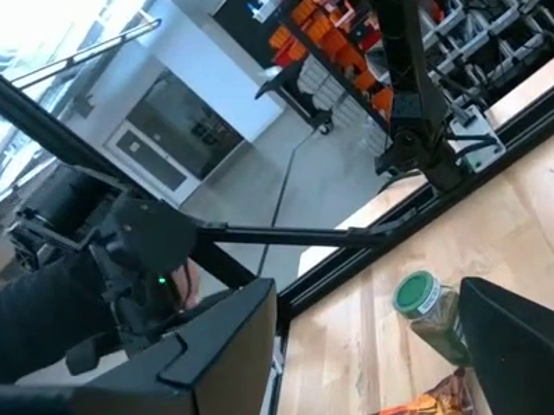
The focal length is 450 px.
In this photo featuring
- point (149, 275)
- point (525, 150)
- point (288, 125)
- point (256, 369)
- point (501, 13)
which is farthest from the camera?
point (288, 125)

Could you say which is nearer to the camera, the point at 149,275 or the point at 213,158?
the point at 149,275

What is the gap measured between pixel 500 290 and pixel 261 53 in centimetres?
477.2

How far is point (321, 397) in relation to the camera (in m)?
0.566

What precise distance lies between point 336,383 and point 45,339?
33.3 cm

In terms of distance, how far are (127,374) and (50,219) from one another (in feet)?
1.139

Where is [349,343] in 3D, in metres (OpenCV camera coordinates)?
(0.099, 0.184, 0.597)

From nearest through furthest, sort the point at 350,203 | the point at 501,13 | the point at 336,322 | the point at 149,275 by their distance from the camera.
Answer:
the point at 149,275 → the point at 336,322 → the point at 501,13 → the point at 350,203

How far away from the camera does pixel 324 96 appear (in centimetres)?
270.5

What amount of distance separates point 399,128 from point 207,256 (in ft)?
1.163

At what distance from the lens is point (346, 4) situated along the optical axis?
6.777ft

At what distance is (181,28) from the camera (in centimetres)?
488.7

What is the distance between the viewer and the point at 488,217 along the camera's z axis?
0.541m

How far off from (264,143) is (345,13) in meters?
2.941

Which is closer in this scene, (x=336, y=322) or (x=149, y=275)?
(x=149, y=275)

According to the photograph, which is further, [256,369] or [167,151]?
[167,151]

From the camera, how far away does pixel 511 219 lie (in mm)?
503

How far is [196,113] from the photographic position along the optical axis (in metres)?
5.127

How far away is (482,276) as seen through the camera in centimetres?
48.0

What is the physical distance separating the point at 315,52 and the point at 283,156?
101.50 inches

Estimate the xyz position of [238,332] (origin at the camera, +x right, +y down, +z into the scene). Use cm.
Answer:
(-0.6, 2.1, 7.5)

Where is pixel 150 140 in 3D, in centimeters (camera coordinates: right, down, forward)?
(-139.6, -74.3, 521.2)

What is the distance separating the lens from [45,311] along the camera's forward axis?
42.6 cm
